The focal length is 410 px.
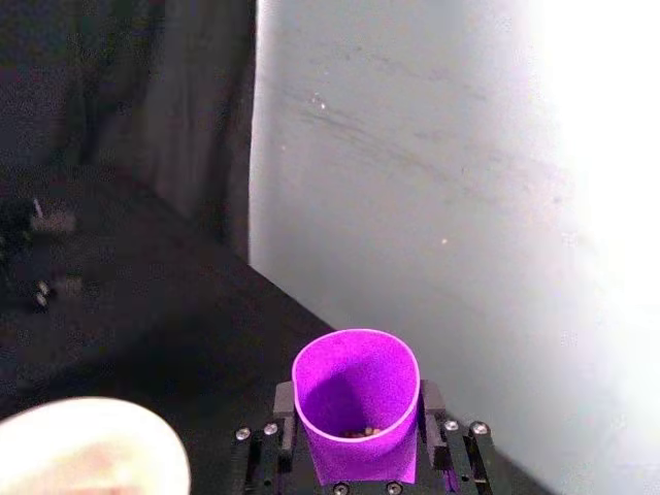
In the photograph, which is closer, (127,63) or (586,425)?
(586,425)

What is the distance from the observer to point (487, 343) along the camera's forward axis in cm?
70.1

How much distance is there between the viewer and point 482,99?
60.1cm

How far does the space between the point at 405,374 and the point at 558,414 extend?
25.08 inches

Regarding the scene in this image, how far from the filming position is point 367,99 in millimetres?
724

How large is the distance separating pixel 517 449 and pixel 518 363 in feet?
0.568

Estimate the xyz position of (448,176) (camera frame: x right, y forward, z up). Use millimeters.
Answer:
(195, 666, 117)

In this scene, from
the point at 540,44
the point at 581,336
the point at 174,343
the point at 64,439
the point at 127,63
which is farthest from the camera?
the point at 127,63

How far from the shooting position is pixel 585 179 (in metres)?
0.545

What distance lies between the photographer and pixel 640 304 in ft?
1.777

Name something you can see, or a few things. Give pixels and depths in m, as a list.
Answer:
- cup [356, 404]: 0.179 m
- bowl [88, 449]: 0.277 m

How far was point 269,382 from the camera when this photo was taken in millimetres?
415

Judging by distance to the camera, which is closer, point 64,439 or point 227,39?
point 64,439

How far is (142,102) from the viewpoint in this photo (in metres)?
0.796

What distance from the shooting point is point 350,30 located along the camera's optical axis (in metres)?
0.711

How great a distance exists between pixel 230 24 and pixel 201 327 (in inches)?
23.62

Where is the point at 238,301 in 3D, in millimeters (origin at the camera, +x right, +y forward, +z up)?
(-114, 511, -67)

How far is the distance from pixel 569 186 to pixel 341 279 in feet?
1.550
